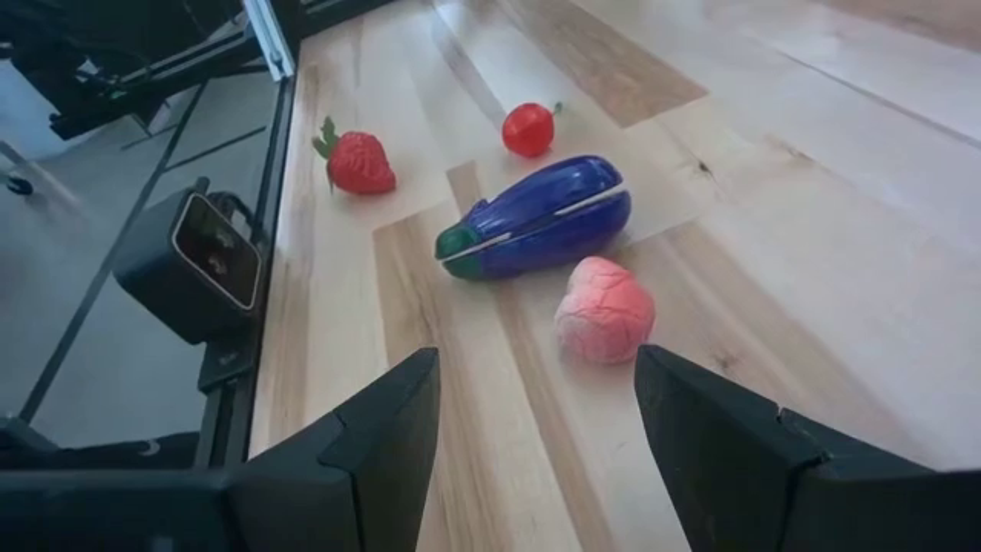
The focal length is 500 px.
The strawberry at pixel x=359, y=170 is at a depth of 25.3 cm.
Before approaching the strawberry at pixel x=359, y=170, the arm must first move 7.9 cm to the left and 1.8 cm up.
